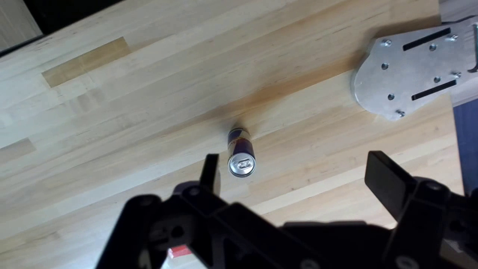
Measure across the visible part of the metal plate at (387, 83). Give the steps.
Real size ≈ 15.5 cm
Edge pixels: (409, 32), (425, 104)
Size in pixels = √((425 − 409)² + (104 − 32)²) = 74 px
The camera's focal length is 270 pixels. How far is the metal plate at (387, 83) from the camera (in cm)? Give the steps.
Distance from the camera = focal length × real size / size in pixels = 270 × 15.5 / 74 = 56.6 cm
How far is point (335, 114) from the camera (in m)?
0.604
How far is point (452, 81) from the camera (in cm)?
56.7
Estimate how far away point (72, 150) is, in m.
0.607
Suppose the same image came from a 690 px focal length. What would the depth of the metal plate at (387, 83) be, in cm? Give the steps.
Distance from the camera = focal length × real size / size in pixels = 690 × 15.5 / 74 = 144.5 cm
